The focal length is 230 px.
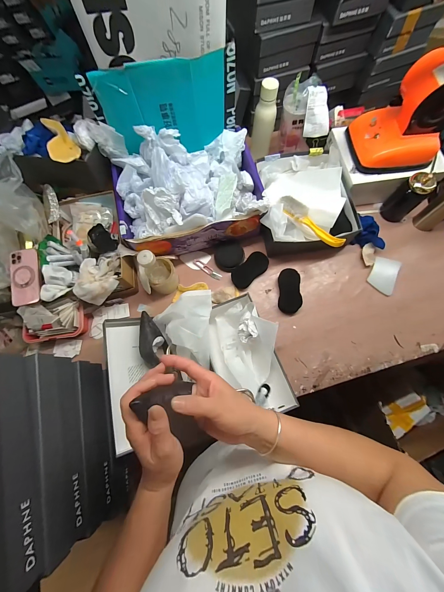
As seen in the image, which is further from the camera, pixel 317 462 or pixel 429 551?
pixel 317 462

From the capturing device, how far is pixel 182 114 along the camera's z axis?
0.597 meters

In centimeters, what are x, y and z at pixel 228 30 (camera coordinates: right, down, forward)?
(2.0, -87.8, 75.8)

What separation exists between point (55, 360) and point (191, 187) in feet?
1.707

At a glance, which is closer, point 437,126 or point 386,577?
point 386,577

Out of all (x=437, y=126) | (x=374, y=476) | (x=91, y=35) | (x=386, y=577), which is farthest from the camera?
(x=437, y=126)

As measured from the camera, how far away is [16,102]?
73.85 inches

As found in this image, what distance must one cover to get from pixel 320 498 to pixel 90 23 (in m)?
0.821

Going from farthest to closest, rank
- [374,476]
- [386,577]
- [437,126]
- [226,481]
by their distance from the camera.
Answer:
[437,126], [226,481], [374,476], [386,577]

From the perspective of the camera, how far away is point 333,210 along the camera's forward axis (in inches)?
26.65

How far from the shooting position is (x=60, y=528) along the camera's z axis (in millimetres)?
338

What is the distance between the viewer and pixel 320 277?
2.272 ft

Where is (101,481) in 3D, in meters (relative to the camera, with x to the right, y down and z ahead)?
(-0.238, 0.368, 0.454)

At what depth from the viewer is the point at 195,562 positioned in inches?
7.95

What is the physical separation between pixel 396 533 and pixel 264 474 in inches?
6.31

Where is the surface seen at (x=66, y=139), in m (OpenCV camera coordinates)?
(-0.430, -0.432, 0.633)

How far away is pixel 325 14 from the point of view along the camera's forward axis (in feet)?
1.996

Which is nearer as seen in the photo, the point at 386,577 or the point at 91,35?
the point at 386,577

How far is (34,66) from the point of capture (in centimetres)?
155.3

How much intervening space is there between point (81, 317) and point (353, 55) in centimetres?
115.2

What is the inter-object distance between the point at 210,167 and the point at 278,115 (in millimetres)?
298

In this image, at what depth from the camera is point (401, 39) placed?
670 millimetres

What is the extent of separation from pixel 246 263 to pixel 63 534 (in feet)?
2.146
